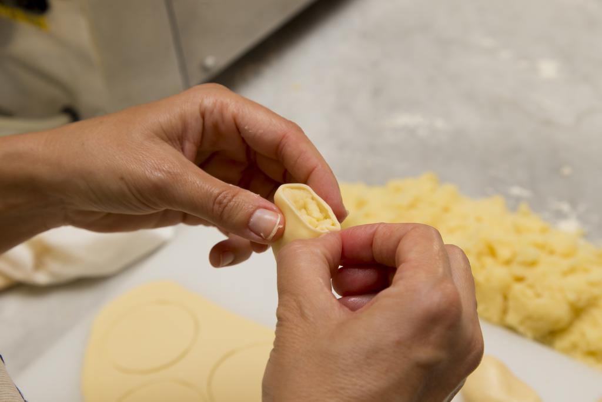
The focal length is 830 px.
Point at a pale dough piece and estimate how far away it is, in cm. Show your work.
Pixel: (303, 214)
Opposite edges: (278, 187), (323, 233)
Size in the image = sqrt((323 - 278)**2 + (233 - 187)**2) = 64 px
Real size ~ 3.1 cm
Distance from the camera = focal length * real size / size in the image = 830 * 3.1 / 64 = 40.2 cm
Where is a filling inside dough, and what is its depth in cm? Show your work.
Pixel: (310, 209)
Opposite edges: (286, 187), (334, 229)
Size in the image = sqrt((334 - 286)**2 + (229 - 187)**2) = 64 px
Real size ~ 3.2 cm
Distance from the camera = focal length * real size / size in the image = 830 * 3.2 / 64 = 41.5 cm
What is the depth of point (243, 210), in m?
0.389
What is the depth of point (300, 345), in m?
0.332
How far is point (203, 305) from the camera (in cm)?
51.2
